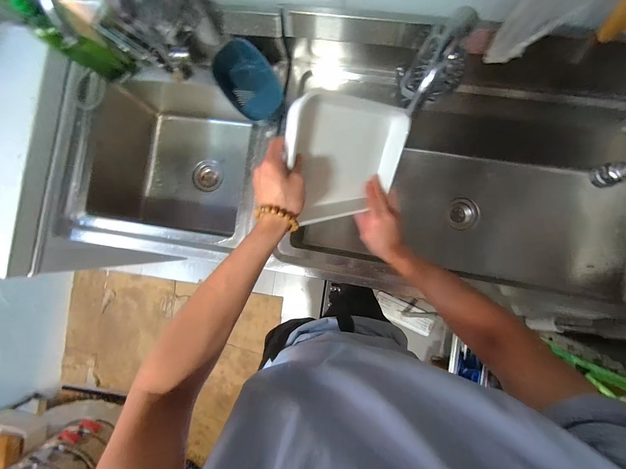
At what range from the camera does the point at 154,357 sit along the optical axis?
29.8 centimetres

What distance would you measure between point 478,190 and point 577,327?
932 millimetres

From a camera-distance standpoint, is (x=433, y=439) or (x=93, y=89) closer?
(x=433, y=439)

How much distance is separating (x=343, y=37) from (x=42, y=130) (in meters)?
0.873

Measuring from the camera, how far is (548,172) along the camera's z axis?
38.36 inches

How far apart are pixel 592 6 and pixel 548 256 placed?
0.850m

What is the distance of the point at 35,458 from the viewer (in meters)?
1.224

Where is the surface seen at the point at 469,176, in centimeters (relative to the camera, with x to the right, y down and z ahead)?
(75.8, -28.4, 128.6)

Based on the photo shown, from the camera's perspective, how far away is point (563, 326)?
50.4 centimetres

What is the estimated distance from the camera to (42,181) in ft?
2.521

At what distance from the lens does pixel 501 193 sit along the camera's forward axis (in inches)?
46.48

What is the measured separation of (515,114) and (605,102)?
0.277 meters

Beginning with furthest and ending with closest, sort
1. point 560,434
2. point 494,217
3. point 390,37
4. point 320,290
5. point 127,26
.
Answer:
1. point 320,290
2. point 494,217
3. point 390,37
4. point 127,26
5. point 560,434

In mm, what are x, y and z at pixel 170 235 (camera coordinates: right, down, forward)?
(-409, 4, 760)

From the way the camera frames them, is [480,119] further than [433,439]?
Yes

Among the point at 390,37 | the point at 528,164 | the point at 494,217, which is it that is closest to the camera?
the point at 390,37

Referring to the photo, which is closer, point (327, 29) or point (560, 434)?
point (560, 434)

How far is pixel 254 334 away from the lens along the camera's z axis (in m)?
1.539

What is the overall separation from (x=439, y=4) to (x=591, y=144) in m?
0.686

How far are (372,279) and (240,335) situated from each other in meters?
1.131

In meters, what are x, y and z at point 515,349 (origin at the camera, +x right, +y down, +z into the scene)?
(0.248, 0.141, 0.325)

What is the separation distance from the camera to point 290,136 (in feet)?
1.207

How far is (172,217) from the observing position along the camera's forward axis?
1.083 metres
